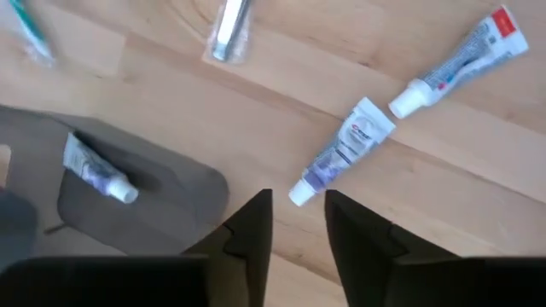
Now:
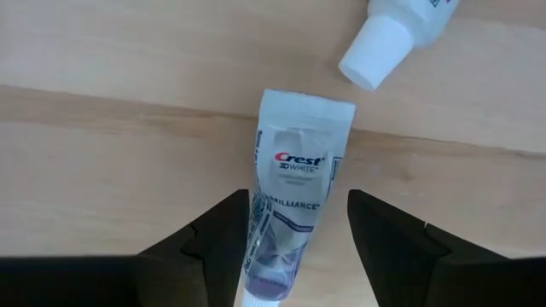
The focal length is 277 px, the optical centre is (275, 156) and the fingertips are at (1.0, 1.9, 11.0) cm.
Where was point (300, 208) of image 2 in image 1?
[350, 151]
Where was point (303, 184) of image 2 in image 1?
[357, 143]
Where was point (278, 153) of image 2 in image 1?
[354, 124]
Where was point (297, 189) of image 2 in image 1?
[353, 143]
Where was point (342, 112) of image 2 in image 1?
[388, 124]
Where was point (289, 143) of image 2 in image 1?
[361, 123]
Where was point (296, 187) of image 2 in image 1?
[353, 142]
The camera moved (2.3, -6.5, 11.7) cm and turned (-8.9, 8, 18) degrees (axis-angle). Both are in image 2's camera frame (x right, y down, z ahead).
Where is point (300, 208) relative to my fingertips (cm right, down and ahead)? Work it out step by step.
Same point in image 1: (350, 151)
Lens distortion: small
Corrected for the turn = (350, 151) rotated by (8.9, -8, -18) degrees = (300, 92)
Disparity in y = 92 - 208 = -116 px
Pixels from centre = 92 - 156 = -64 px
Depth = (focal length * move down - pixels from centre * move ahead) / disparity = (277 * (-6.5) - (-64) * 11.7) / (-116) = (-1800.5 - (-748.8)) / (-116) = -1051.7 / (-116) = 9.1 cm
Right of the camera = (x - centre x) * depth / focal length = (300 - 275) * 9.1 / 277 = 0.8 cm
Down from the camera = (y - centre y) * depth / focal length = (208 - 156) * 9.1 / 277 = 1.7 cm
Offset = (right, down, depth) - fingertips = (0.8, 1.7, 9.1) - (1.0, 1.9, 11.0) = (-0.2, -0.2, -1.9) cm
Between the fingers? yes
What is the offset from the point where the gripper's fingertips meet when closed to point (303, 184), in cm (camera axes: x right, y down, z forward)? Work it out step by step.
Same point in image 1: (357, 143)
Lens distortion: small
Corrected for the turn = (357, 143) rotated by (8.9, -8, -18) degrees = (304, 82)
Disparity in y = 82 - 184 = -102 px
Pixels from centre = 82 - 156 = -74 px
Depth = (focal length * move down - pixels from centre * move ahead) / disparity = (277 * (-6.5) - (-74) * 11.7) / (-102) = (-1800.5 - (-865.8)) / (-102) = -934.7 / (-102) = 9.2 cm
Right of the camera = (x - centre x) * depth / focal length = (303 - 275) * 9.2 / 277 = 0.9 cm
Down from the camera = (y - centre y) * depth / focal length = (184 - 156) * 9.2 / 277 = 0.9 cm
Offset = (right, down, depth) - fingertips = (0.9, 0.9, 9.2) - (1.0, 1.9, 11.0) = (-0.1, -1.0, -1.8) cm
Between the fingers? maybe
